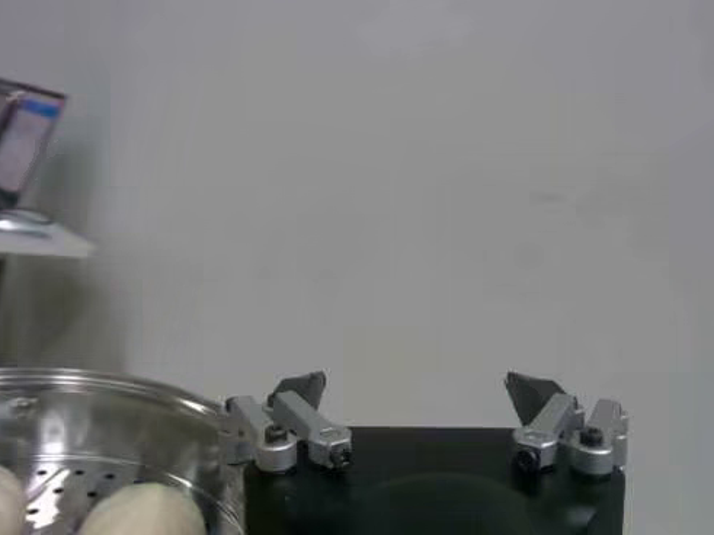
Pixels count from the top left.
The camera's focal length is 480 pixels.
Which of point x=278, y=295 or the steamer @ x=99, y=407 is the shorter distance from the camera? The steamer @ x=99, y=407 is the nearer one.
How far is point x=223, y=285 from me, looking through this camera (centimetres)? Maybe 73.8 centimetres.
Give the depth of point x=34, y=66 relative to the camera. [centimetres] 113.9 centimetres from the camera.
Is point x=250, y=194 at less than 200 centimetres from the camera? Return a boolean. true
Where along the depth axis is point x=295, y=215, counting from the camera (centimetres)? I'd estimate 64.4 centimetres.
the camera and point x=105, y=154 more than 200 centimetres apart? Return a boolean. false
